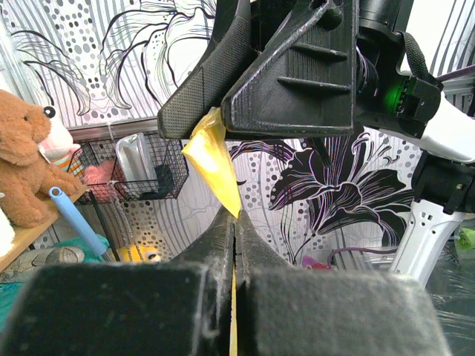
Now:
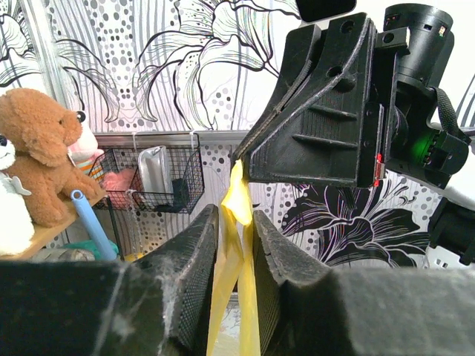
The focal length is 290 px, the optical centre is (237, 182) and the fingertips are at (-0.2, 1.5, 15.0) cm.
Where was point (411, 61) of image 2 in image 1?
[374, 4]
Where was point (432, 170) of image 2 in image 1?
[406, 119]
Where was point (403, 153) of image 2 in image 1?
[376, 105]
